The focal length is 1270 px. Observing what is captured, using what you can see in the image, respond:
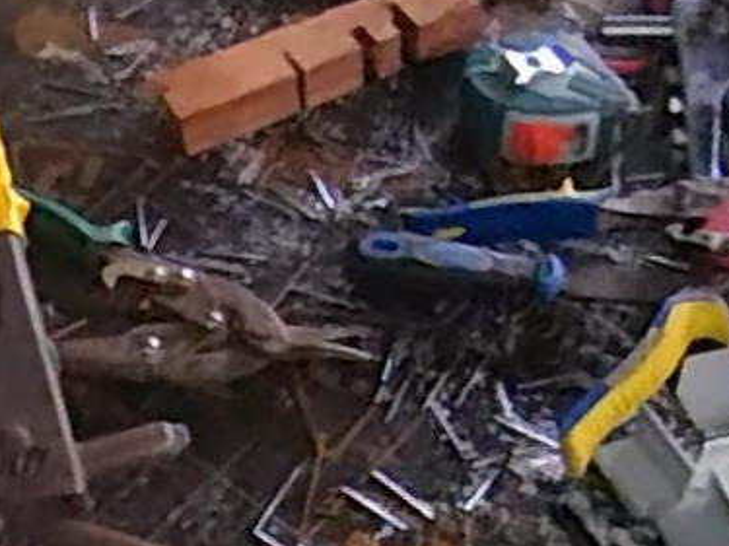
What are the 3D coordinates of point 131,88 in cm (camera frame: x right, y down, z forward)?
(-13.8, -10.9, 74.4)

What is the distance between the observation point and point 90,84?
0.755 metres

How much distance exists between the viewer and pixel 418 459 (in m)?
0.575

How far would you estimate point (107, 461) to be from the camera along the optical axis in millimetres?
536

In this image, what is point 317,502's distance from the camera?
1.829 feet

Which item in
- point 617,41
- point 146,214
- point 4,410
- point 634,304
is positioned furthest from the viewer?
point 617,41

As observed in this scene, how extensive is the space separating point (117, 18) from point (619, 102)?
1.050ft

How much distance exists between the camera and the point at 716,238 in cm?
60.4

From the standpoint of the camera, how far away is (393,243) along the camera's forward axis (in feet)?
2.052

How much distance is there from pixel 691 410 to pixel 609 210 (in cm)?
10.7

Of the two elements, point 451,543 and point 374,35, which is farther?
point 374,35

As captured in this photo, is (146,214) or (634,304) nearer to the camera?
(634,304)

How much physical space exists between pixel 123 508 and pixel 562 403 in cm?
20.7

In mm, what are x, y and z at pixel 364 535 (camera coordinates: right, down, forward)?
(0, 113, 546)

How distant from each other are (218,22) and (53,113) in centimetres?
12.2

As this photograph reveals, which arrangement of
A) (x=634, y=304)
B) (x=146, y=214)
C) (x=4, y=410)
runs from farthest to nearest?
(x=146, y=214) > (x=634, y=304) > (x=4, y=410)

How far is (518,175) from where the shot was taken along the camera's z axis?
699 millimetres

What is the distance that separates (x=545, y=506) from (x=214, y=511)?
0.473 ft

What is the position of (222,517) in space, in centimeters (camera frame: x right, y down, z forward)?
(-6.2, 10.7, 55.3)

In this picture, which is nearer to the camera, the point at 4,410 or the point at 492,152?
the point at 4,410

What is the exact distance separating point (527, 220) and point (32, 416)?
26.2 centimetres

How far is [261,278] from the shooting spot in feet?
2.124

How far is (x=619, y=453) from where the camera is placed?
58.1 cm
